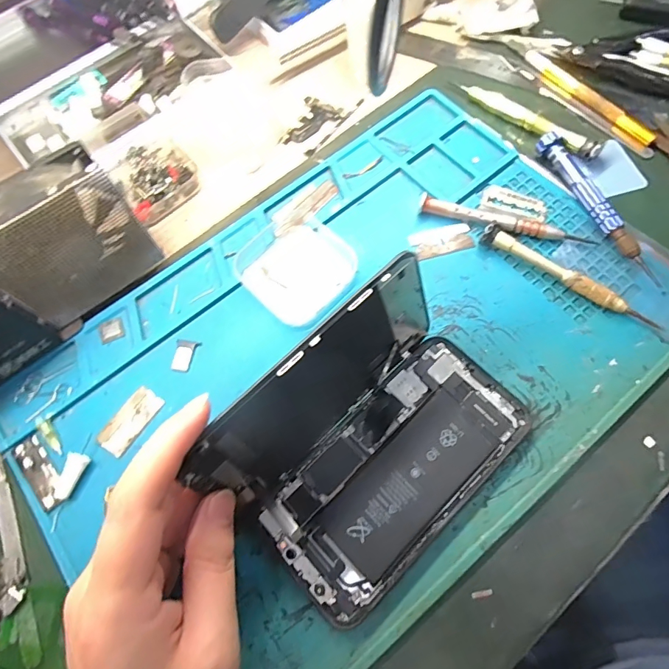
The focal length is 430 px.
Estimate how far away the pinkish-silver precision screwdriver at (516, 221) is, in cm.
27.8
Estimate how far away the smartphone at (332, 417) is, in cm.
20.4
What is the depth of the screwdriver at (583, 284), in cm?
26.2
